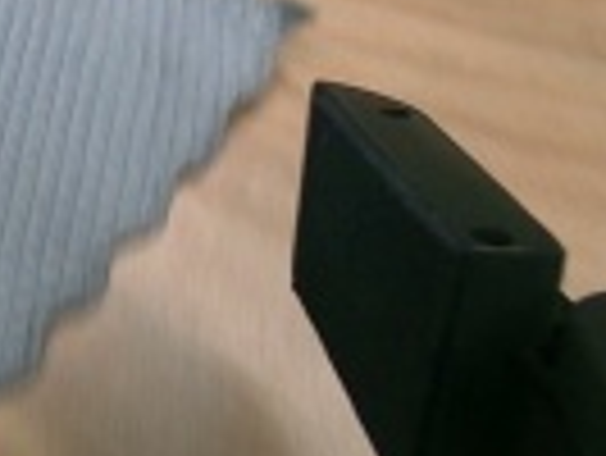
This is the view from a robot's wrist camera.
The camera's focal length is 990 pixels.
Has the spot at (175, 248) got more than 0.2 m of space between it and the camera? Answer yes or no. no
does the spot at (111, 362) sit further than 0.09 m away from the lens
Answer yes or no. yes
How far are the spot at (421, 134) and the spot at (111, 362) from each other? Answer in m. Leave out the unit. 0.05
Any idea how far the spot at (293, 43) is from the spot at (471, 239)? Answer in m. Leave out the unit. 0.08
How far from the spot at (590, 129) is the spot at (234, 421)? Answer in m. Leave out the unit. 0.07
